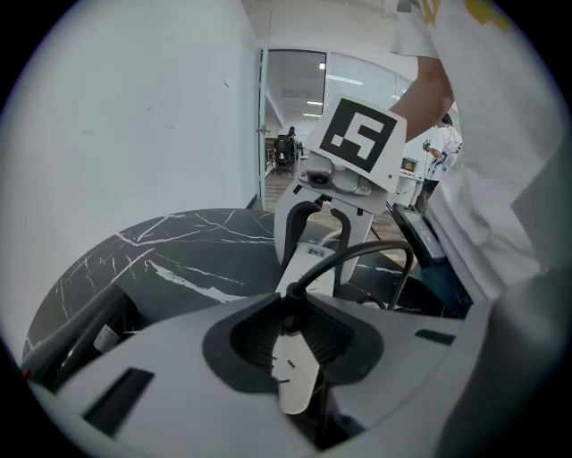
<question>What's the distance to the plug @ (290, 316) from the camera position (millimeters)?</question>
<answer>94 millimeters.</answer>
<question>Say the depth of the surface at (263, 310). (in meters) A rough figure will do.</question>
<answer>0.07 meters.</answer>
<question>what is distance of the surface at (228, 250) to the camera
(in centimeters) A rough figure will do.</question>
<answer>20 centimeters.</answer>
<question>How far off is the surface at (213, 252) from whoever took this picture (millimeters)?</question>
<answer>196 millimeters.</answer>
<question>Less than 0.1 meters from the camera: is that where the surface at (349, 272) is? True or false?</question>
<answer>False.</answer>
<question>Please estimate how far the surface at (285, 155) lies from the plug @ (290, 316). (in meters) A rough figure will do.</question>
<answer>3.59 meters.</answer>
